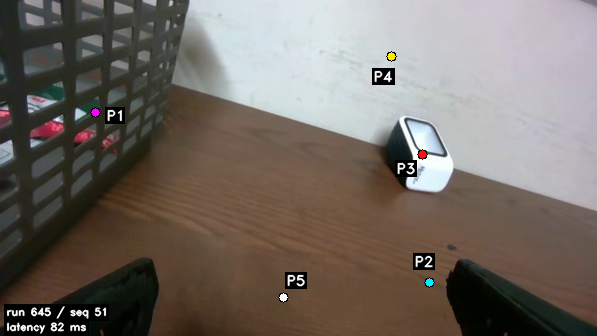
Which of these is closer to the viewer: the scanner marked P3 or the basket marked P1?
Should be the basket.
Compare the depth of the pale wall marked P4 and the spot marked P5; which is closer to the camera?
Closer: the spot marked P5
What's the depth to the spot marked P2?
I'd estimate 352 millimeters.
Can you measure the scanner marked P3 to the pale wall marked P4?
Somewhere around 192 millimeters.
